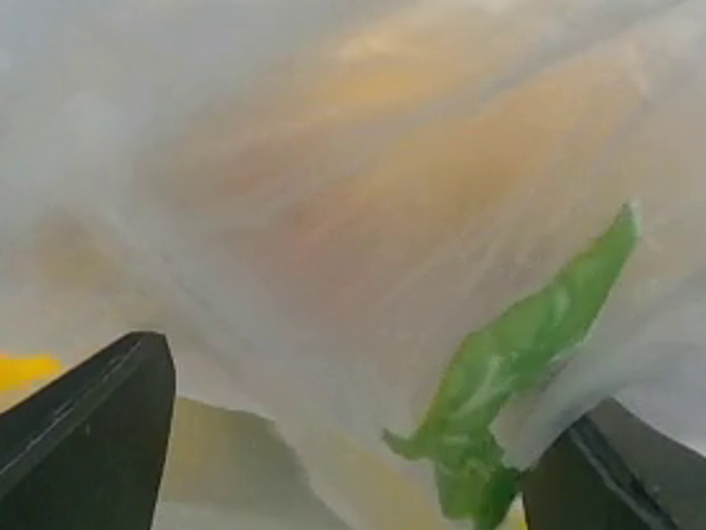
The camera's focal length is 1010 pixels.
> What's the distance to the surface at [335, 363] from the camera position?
About 327 mm
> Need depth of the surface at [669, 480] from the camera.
About 91 mm
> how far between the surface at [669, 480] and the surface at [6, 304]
About 261 mm
